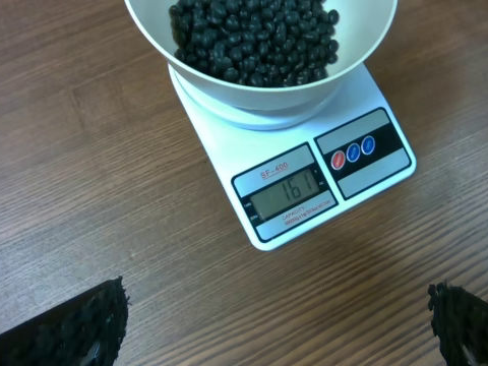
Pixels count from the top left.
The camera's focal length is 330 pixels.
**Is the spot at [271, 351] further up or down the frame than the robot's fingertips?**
down

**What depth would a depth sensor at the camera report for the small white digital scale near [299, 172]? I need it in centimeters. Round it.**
approx. 26 cm

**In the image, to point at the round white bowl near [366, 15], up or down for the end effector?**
up

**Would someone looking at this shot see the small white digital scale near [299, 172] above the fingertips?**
yes

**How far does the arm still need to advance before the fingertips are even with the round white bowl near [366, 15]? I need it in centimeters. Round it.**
approx. 19 cm

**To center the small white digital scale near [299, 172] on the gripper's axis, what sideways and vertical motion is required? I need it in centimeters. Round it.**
1 cm right, 3 cm down

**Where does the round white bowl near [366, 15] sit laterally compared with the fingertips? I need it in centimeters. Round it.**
6 cm right

